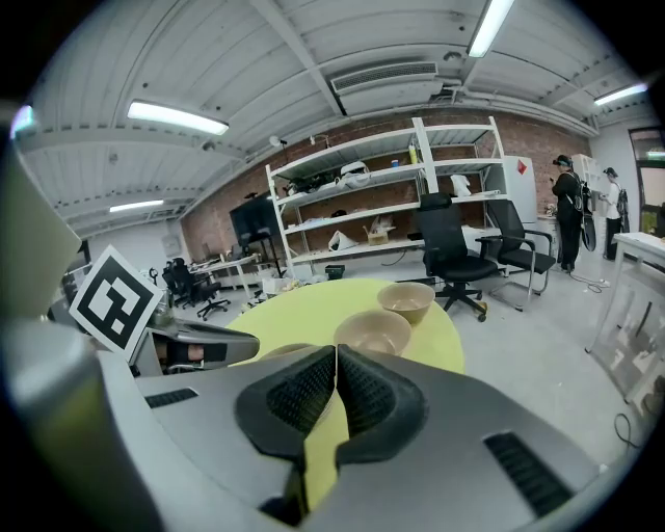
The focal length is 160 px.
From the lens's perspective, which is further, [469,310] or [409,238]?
[409,238]

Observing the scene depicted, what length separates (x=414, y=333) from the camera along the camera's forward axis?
0.28 metres

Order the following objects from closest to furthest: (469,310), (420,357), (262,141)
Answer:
(420,357)
(469,310)
(262,141)

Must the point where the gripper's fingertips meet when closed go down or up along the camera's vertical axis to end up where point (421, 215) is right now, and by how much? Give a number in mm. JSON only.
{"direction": "up", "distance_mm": 628}

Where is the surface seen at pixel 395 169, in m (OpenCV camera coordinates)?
(0.669, -1.144, 1.569)

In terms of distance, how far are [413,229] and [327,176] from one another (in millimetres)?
1491

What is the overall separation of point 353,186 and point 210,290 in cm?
303.1

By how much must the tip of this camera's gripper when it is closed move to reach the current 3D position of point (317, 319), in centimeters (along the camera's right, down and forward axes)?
(-4.7, 8.5, 31.7)

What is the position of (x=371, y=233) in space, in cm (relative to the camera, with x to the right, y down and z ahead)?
(46.3, -48.7, 205.1)

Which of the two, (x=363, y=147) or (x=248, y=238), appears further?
(x=248, y=238)

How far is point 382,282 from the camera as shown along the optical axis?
55.3 centimetres

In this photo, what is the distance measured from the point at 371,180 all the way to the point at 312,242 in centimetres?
150.0

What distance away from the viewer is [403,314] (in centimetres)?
28.1

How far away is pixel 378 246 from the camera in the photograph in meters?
1.89

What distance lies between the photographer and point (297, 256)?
251.8 centimetres

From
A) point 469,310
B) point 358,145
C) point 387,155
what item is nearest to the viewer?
point 469,310

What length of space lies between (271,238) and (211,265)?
6.669ft

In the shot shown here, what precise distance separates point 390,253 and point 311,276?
1.51 m

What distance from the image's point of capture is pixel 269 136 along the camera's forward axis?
2357 mm

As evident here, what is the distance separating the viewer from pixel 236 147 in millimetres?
2307

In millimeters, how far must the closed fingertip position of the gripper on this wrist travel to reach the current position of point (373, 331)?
193

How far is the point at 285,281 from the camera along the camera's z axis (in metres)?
2.21

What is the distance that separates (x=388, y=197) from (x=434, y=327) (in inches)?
96.10

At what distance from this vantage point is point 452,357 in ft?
0.67

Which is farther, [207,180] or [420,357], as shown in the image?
[207,180]

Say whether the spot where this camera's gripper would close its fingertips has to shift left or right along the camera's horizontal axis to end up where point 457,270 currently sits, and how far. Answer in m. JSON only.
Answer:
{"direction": "right", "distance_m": 0.985}

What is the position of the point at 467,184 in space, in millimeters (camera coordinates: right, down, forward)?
(1610, -1057, 1480)
